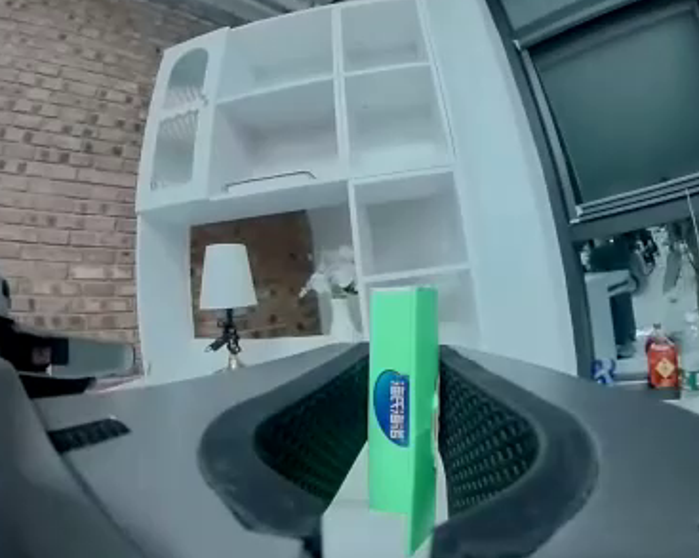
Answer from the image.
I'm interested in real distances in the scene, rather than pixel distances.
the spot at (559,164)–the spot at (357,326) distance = 0.893 m.
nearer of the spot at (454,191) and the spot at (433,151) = The spot at (454,191).
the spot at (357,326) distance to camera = 0.847 m.
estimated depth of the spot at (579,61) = 0.698 m.
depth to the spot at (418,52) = 0.819 m.
